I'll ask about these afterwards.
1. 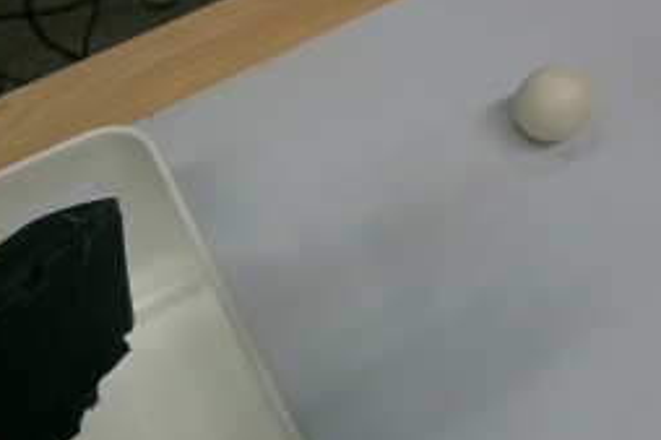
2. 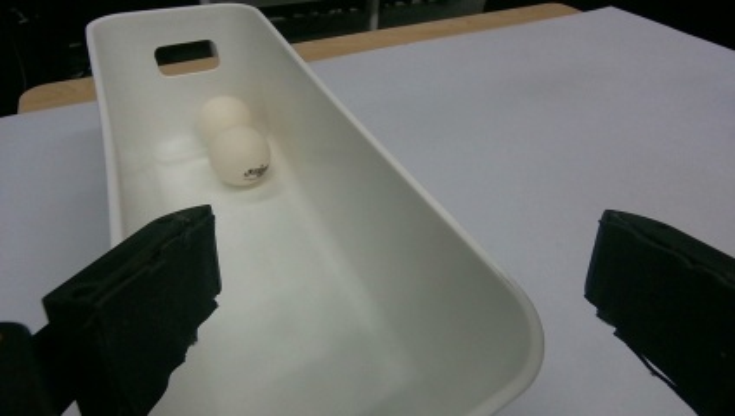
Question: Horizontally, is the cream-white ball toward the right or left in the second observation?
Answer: Left

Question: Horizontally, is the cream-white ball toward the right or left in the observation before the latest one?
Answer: Right

